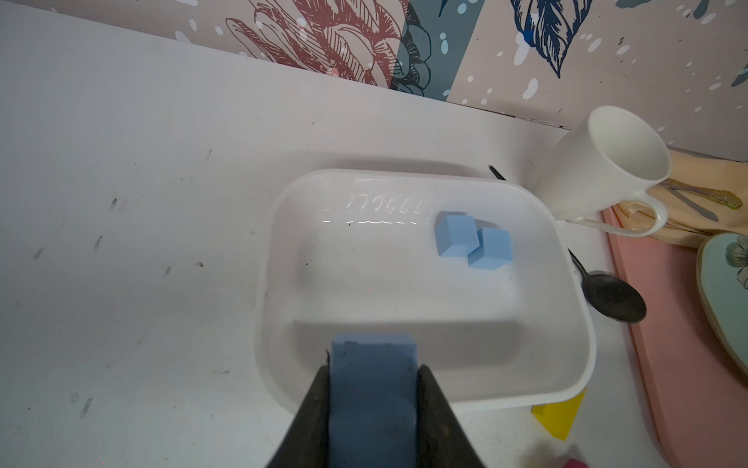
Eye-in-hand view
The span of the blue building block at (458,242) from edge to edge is 0.038 meters.
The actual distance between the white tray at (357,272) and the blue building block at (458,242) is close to 0.099 meters.
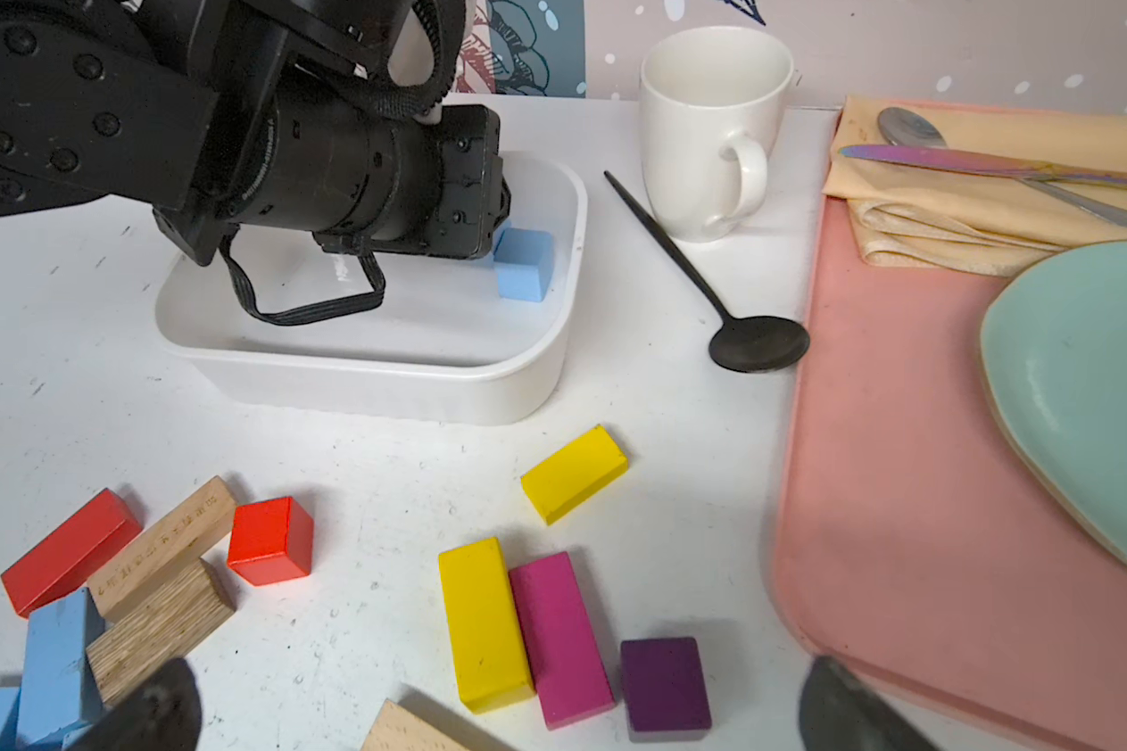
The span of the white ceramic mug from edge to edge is 0.073 meters.
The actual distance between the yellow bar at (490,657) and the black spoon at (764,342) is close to 0.205 meters.
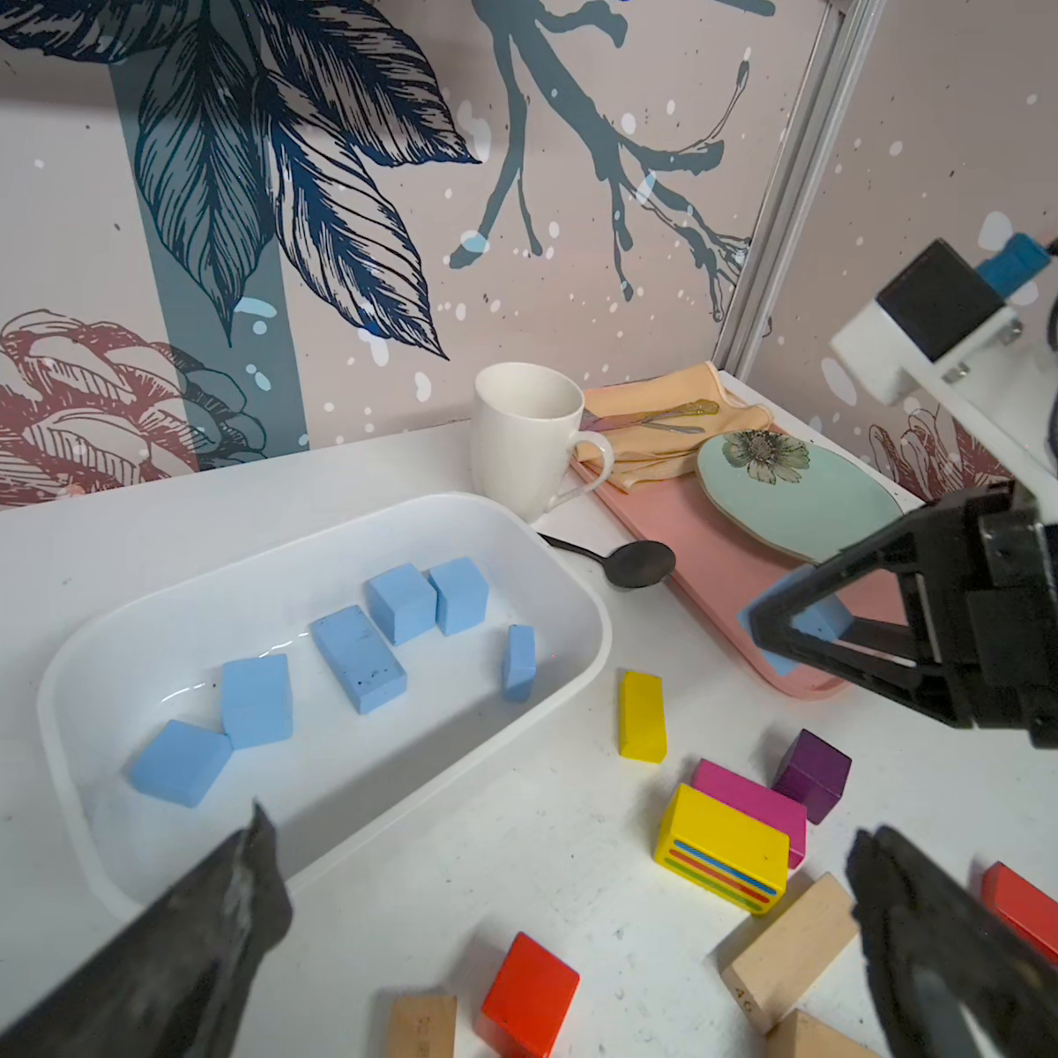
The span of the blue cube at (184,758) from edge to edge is 0.036 meters.
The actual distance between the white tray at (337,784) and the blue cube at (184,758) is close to 0.071 meters.
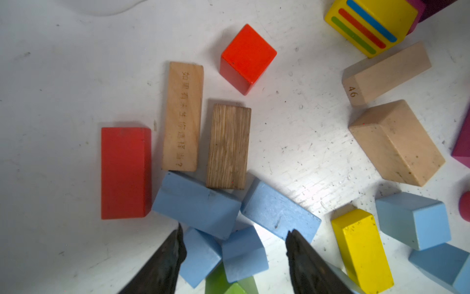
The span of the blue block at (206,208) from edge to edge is 0.029 meters.
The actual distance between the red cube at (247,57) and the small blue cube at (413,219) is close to 0.170 meters.
